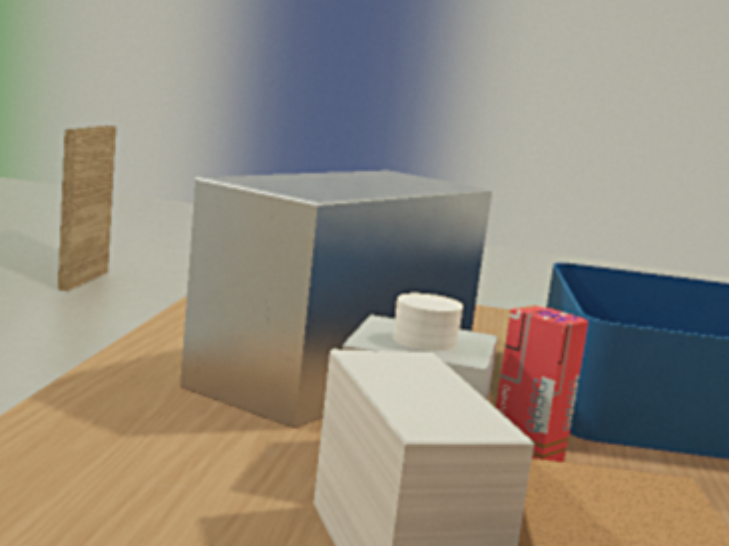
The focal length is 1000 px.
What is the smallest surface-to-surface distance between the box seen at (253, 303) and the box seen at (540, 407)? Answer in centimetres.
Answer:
9.1
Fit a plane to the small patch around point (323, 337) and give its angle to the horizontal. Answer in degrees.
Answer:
90
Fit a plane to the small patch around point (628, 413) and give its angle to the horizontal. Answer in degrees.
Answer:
90
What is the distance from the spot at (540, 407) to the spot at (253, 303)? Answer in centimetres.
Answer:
15.7
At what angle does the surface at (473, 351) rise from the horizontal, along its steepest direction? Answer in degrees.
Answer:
0
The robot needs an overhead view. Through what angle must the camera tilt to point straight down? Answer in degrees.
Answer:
78
